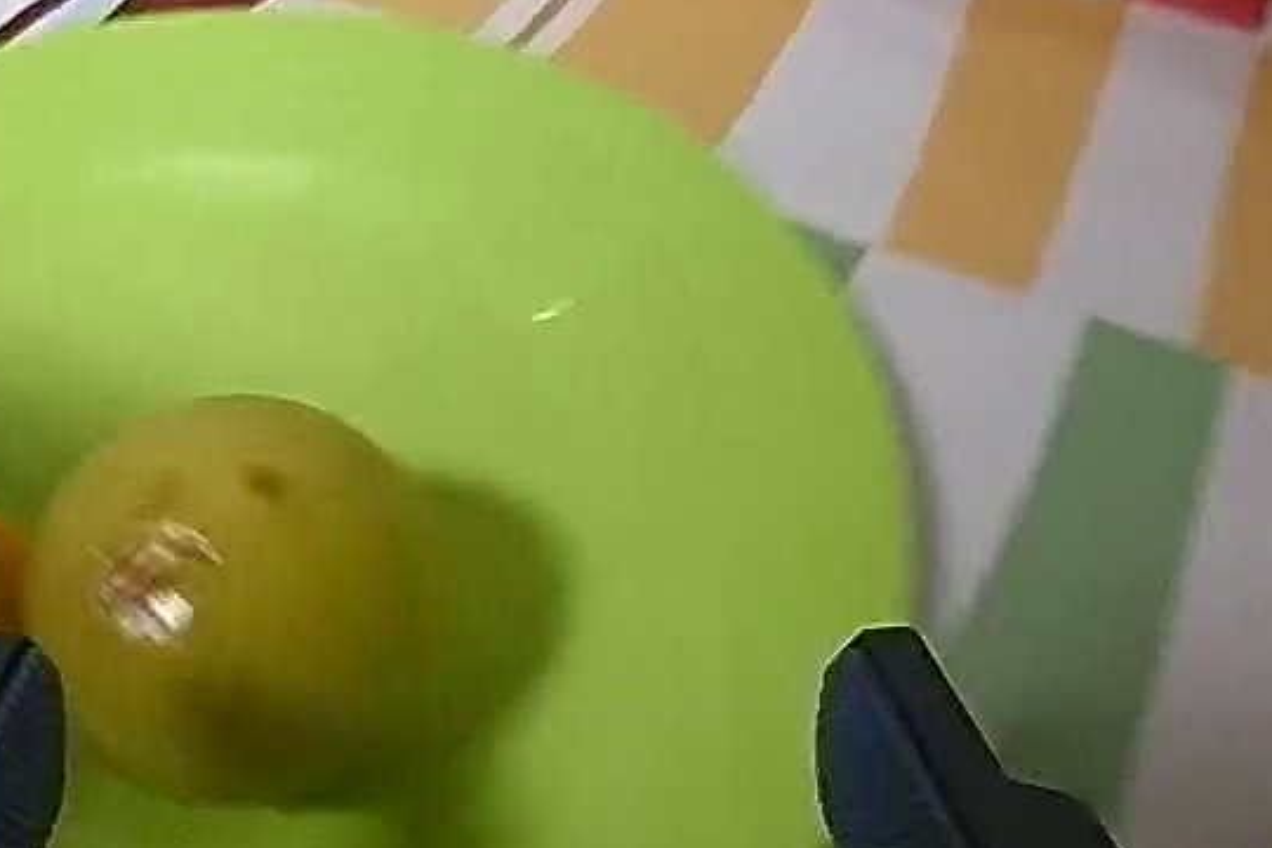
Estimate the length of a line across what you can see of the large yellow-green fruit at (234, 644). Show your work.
Physical size ≈ 4.6 cm
Endpoints: (196, 404), (260, 802)
Size in the image = √((260 - 196)² + (802 - 404)²) = 403 px
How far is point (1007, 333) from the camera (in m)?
0.231
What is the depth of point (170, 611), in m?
0.150
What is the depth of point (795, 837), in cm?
15.2
